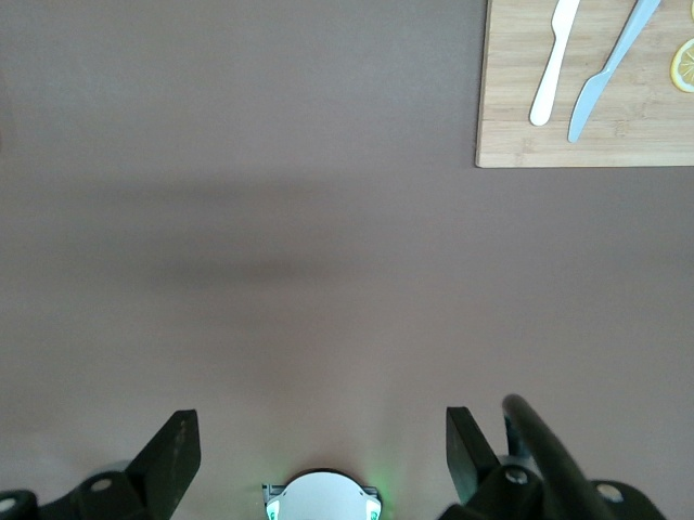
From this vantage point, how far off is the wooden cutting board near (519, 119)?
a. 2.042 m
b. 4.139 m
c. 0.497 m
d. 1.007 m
c
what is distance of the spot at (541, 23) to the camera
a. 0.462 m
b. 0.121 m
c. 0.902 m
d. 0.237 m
a
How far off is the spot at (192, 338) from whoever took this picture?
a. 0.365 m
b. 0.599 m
b
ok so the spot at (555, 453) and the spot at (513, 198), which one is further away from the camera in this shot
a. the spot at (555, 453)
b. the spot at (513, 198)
b
